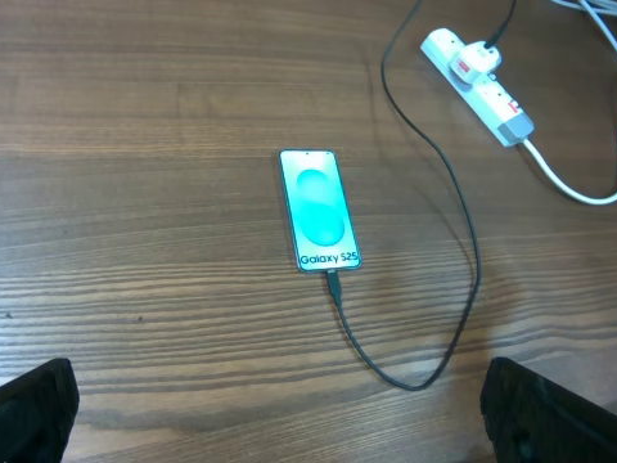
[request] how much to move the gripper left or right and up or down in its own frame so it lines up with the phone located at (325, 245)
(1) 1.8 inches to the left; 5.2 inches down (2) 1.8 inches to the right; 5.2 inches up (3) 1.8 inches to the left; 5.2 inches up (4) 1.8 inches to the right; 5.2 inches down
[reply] 4
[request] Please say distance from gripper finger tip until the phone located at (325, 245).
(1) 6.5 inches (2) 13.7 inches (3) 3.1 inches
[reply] 2
